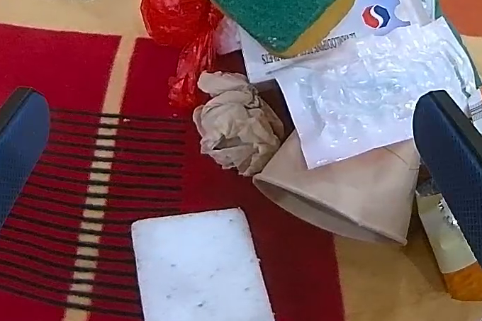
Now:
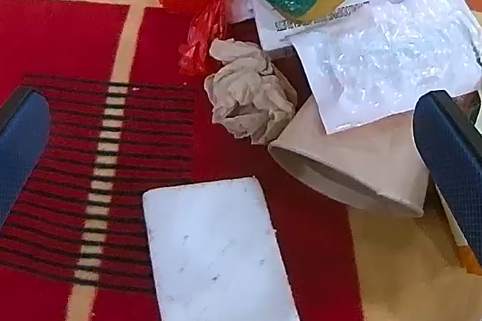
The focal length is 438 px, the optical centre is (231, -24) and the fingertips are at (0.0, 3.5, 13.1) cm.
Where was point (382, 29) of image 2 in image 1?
[365, 64]
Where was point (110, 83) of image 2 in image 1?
[102, 115]
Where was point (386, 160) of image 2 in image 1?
[369, 192]
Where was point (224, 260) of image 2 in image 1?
[210, 288]
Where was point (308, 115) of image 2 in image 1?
[291, 150]
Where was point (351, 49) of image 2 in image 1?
[333, 84]
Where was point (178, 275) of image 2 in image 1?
[166, 301]
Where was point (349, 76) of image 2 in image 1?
[331, 111]
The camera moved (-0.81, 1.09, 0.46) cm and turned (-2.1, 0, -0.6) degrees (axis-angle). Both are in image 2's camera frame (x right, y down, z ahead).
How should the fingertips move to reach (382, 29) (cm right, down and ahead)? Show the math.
Match in image 1: (365, 64)
Lens distortion: small
With the camera's turn undone = (365, 64) rotated by (2.1, 0, 0.6) degrees = (363, 49)
Parallax in y = 49 - 29 = 20 px
Pixels from centre = 49 - (-24) = 73 px
Depth = (focal length * move down - pixels from centre * move ahead) / parallax = (438 * 1.09 - 73 * 0.46) / 20 = (477.42 - 33.58) / 20 = 443.84 / 20 = 22.2 cm
Right of the camera ≈ 8.0 cm
Down from the camera ≈ 2.8 cm
Offset = (right, down, depth) - fingertips = (8.0, 2.8, 22.2) - (0.0, 3.5, 13.1) = (8.0, -0.7, 9.1) cm
Would closing now pinch that exact spot? no
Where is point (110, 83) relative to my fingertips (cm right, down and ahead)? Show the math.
Match in image 1: (102, 115)
Lens distortion: too large to triangulate
Depth by eye ≈ 26.6 cm
Right of the camera ≈ -7.7 cm
Down from the camera ≈ 6.9 cm
Offset = (right, down, depth) - fingertips = (-7.7, 6.9, 26.6) - (0.0, 3.5, 13.1) = (-7.7, 3.4, 13.5) cm
Would closing now pinch that exact spot? no
